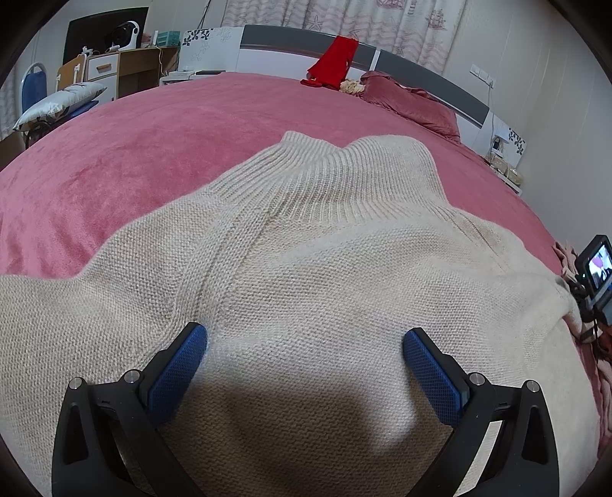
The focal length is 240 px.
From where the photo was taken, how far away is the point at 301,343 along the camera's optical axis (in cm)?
9.9

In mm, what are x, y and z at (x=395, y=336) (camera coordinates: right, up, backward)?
(45, -39, -107)

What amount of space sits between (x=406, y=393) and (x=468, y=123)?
1937 mm

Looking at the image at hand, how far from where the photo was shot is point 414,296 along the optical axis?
4.79 inches

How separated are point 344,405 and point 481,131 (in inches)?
80.07

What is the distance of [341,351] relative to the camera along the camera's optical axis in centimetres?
9.9

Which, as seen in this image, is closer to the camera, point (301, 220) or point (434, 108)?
point (301, 220)

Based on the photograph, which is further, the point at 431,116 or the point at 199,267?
the point at 431,116

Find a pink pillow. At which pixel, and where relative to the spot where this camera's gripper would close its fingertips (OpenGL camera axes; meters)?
(413,103), offset (0.636, 0.940, -0.912)

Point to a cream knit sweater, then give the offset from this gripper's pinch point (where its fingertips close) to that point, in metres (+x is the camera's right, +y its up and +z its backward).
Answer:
(306,275), offset (0.001, 0.026, 0.011)

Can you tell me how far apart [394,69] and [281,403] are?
5.888ft

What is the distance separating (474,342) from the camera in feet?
0.326

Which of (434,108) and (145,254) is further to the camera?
(434,108)

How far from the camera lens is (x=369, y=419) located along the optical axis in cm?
8.2

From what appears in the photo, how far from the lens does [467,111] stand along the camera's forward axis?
45.61 inches

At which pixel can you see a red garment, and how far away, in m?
(337, 61), 1.058 m

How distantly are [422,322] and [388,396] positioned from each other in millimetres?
45

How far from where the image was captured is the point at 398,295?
0.398 feet

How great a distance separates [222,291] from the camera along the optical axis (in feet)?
0.367

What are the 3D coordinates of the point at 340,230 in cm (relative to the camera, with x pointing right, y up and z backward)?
(2.3, 1.7, -14.6)
